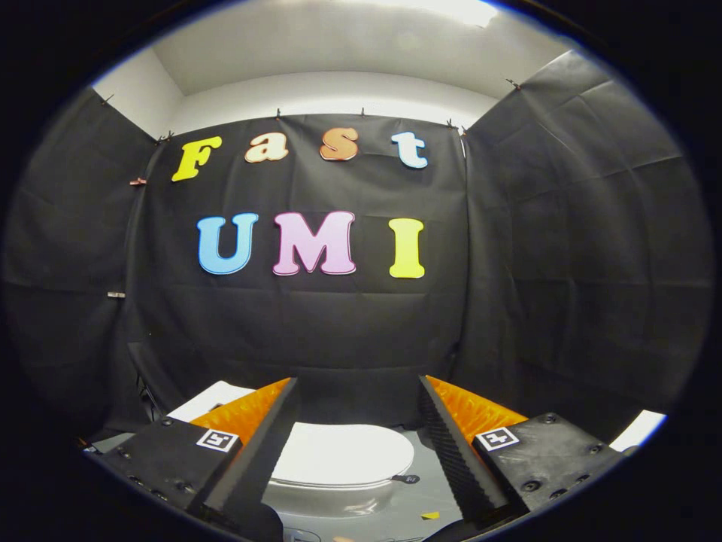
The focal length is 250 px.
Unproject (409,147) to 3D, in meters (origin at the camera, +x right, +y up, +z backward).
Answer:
(0.268, 0.795, -1.198)

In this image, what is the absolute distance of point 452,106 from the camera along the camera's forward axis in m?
1.323

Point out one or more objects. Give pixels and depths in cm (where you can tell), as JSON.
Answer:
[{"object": "black cloth wall", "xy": [295, 324], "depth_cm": 96.8}, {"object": "toilet lid", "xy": [342, 453], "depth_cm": 51.7}, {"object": "grey floor", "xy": [435, 482]}]

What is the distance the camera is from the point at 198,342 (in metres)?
0.895

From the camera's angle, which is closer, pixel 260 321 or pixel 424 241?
pixel 260 321

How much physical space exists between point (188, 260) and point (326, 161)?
85.2cm

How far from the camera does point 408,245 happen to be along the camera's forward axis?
3.624 ft

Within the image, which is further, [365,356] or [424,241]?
[424,241]

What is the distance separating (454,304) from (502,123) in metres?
1.120

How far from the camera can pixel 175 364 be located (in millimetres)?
858

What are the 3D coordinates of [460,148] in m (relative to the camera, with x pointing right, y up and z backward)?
(0.596, 0.853, -1.229)

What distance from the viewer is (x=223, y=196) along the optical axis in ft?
3.292

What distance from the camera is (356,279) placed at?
1034mm

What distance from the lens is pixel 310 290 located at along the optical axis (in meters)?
0.994

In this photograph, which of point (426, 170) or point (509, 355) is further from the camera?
point (426, 170)

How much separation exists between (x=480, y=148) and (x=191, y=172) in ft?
5.214

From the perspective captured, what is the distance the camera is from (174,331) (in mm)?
878

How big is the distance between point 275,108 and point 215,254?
1.116 m
